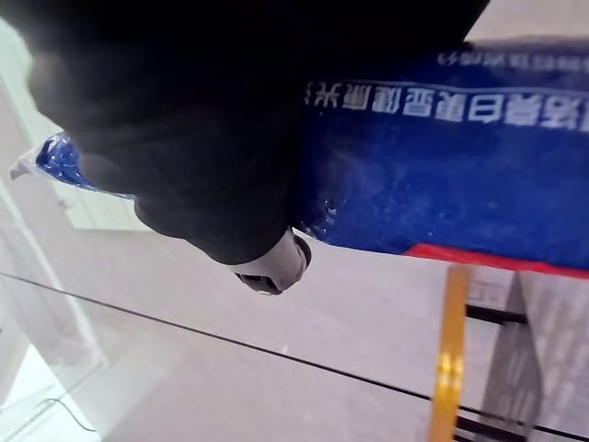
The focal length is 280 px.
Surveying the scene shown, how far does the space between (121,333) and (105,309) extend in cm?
6.4

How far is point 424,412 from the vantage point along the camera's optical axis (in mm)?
328

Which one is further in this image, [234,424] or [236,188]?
[234,424]

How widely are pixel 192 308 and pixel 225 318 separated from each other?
6.6 cm

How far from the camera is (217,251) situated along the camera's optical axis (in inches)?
2.97

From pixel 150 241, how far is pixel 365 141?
44.1cm

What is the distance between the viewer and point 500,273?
8.89 inches

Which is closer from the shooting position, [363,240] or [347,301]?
[363,240]

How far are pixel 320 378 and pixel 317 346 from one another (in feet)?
0.19

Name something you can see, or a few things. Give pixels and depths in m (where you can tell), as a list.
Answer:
- blue toothpaste tube (442,175): 0.063 m
- black wire wall shelf (493,318)
- grey wall (230,388): 0.502 m

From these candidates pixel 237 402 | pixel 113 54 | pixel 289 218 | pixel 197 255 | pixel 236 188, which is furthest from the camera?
pixel 237 402

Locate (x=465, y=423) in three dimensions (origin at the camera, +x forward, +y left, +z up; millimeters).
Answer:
(206, -134, -144)

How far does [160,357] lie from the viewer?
57.2 cm

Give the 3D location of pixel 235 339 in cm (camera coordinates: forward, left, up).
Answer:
(44.3, 8.3, -17.3)

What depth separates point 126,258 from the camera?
487 millimetres

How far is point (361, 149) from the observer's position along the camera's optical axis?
0.07 metres

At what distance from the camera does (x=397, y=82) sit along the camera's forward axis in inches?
2.56

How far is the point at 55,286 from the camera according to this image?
27.73 inches
